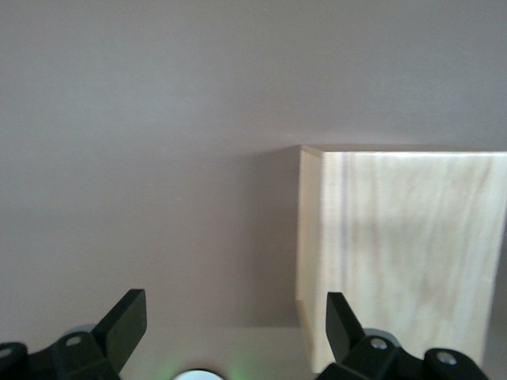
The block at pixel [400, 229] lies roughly 33.9 centimeters from the fingertips.
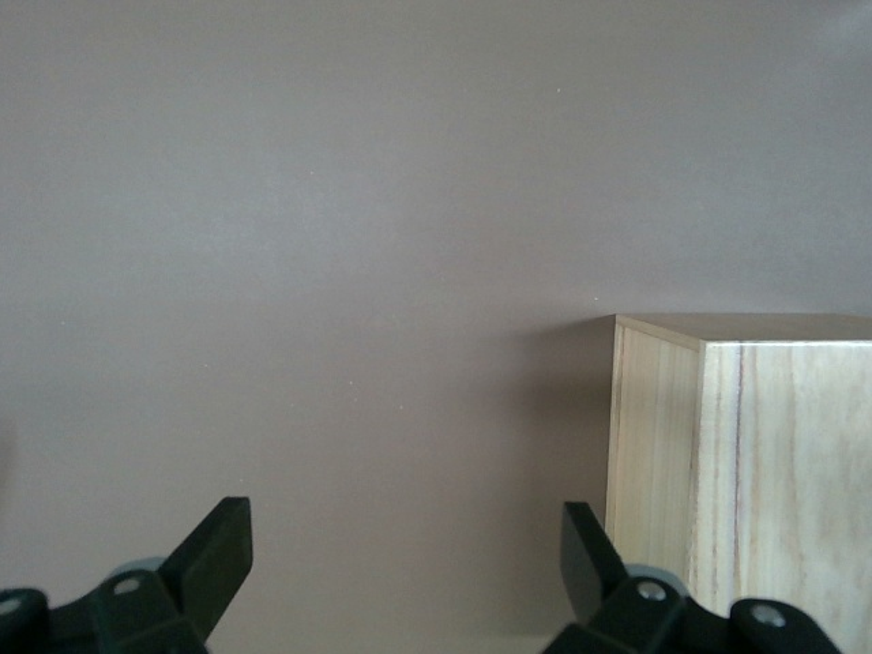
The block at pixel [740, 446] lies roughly 35.2 centimeters from the fingertips.
